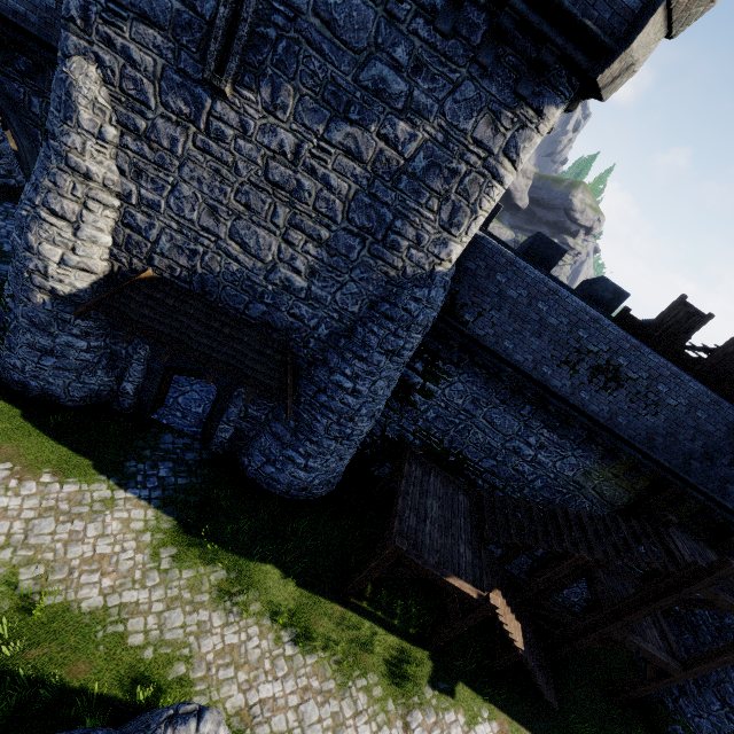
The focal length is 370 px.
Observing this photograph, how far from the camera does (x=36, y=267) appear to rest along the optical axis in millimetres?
9523

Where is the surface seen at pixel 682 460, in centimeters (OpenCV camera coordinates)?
(1033, 306, 1200)

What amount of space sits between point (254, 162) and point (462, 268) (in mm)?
6256

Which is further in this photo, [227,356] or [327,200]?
[227,356]

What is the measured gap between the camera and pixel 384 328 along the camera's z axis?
10.2 metres

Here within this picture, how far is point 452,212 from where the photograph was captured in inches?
347

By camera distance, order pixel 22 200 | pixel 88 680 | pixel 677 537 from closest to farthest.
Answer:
pixel 88 680 → pixel 22 200 → pixel 677 537

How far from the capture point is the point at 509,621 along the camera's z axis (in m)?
10.7

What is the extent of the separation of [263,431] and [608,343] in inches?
444

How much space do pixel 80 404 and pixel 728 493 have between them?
842 inches

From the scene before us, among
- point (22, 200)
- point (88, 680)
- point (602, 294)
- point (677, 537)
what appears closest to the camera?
point (88, 680)

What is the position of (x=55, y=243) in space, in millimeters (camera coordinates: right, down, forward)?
(-7881, -3121, 9289)

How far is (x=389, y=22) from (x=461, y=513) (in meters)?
12.8

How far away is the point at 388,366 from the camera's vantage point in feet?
35.1

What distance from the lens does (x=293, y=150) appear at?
8.36m

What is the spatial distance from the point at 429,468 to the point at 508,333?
533 centimetres

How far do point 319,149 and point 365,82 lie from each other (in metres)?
1.60

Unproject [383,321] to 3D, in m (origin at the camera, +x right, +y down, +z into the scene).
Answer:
(0.46, -1.25, 10.15)

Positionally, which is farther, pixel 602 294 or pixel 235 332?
pixel 602 294

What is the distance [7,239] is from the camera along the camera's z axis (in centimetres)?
1567

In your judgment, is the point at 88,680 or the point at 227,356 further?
the point at 227,356

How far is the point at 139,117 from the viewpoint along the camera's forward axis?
8219 mm

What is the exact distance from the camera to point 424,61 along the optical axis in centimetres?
741
